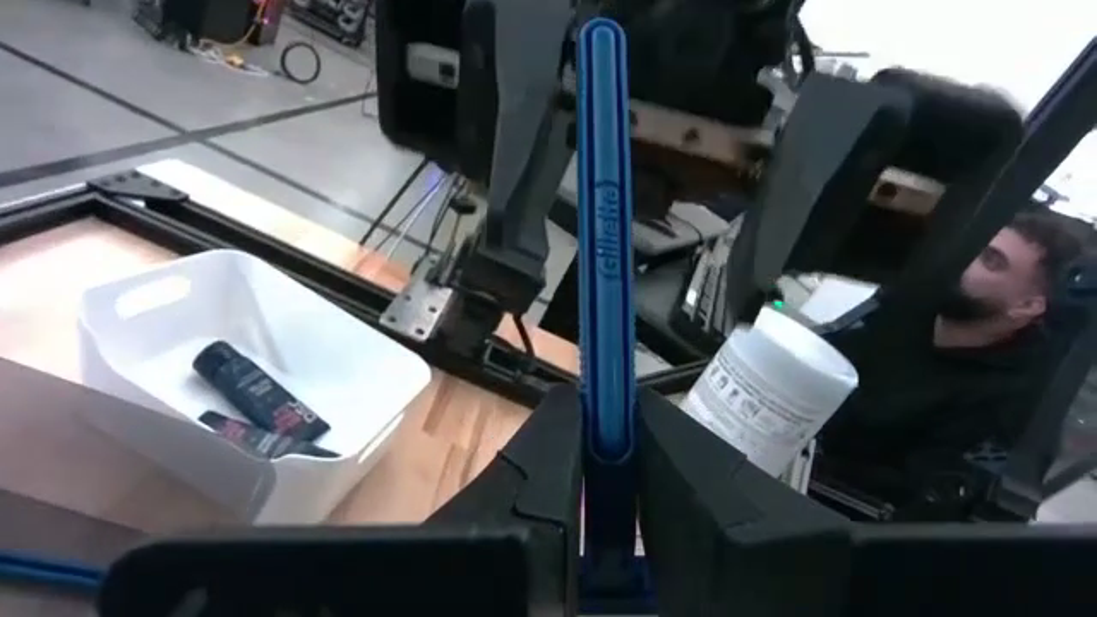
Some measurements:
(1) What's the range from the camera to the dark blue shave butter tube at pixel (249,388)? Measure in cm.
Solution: 40.2 centimeters
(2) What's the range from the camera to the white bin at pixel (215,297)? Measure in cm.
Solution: 42.4 centimeters
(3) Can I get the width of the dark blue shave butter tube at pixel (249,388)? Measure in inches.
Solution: 1.3 inches
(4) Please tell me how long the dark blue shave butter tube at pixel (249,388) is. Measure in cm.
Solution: 10.1 centimeters
